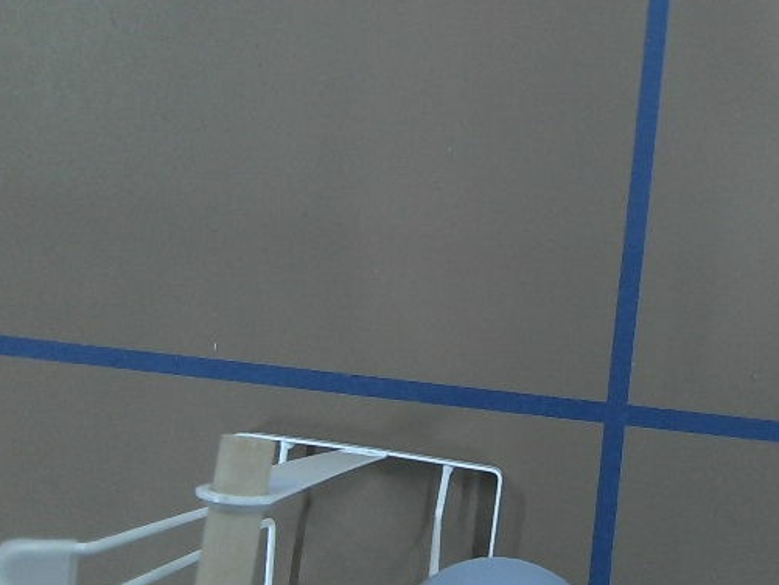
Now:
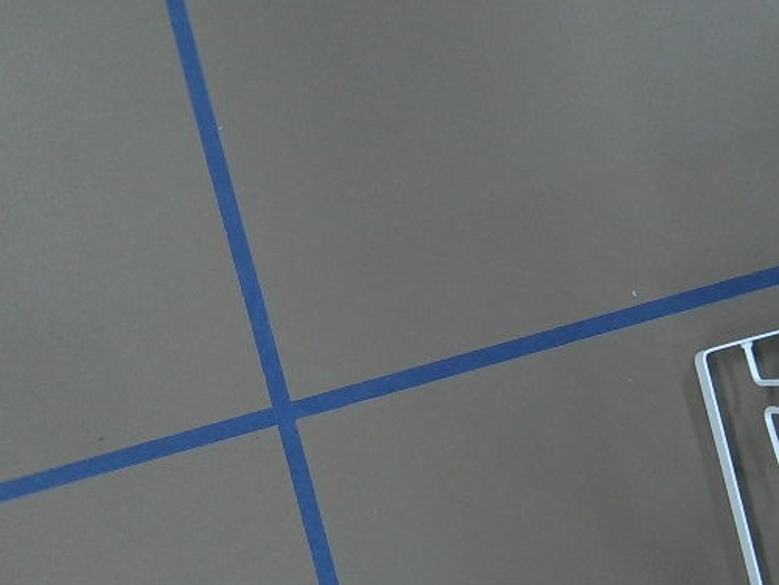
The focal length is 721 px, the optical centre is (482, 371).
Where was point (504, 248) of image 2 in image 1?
[106, 247]
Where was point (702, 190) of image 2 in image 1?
[326, 266]
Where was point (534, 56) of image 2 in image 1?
[217, 64]
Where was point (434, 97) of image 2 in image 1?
[104, 70]
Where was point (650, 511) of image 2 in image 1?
[133, 572]
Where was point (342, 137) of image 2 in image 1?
[2, 79]
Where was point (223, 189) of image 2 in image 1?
out of view
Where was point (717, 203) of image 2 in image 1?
[336, 285]
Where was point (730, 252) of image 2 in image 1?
[327, 342]
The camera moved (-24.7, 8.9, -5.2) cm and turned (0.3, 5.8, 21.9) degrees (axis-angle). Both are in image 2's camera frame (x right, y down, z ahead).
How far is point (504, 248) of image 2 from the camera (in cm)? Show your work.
In image 1: (106, 247)
Lens distortion: small
Without the rotation = (106, 247) rotated by (-0.3, -5.8, -21.9) degrees = (-11, 416)
Disparity in x = -11 − 504 = -515 px
Pixels from centre = -11 − 482 = -493 px
Depth = (focal length × move right − pixels from centre × move ahead) / disparity = (721 × (-24.7) − (-493) × (-5.2)) / (-515) = (-17808.7 − 2563.6) / (-515) = -20372.3 / (-515) = 39.6 cm
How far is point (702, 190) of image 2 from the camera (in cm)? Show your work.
In image 1: (326, 266)
Lens distortion: small
Without the rotation = (326, 266) rotated by (-0.3, -5.8, -21.9) degrees = (221, 348)
Disparity in x = 221 − 702 = -481 px
Pixels from centre = 221 − 482 = -261 px
Depth = (focal length × move right − pixels from centre × move ahead) / disparity = (721 × (-24.7) − (-261) × (-5.2)) / (-481) = (-17808.7 − 1357.2) / (-481) = -19165.9 / (-481) = 39.8 cm
